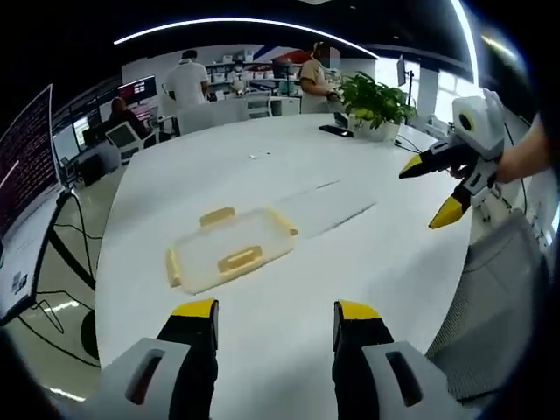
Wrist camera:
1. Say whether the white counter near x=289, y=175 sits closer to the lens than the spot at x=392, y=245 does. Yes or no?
no
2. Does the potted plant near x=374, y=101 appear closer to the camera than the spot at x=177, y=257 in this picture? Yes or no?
no
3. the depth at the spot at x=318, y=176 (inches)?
17.2
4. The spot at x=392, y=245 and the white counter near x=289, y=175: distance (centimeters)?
28.1
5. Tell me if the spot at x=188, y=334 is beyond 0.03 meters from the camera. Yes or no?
yes
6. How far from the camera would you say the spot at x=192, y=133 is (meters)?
0.883
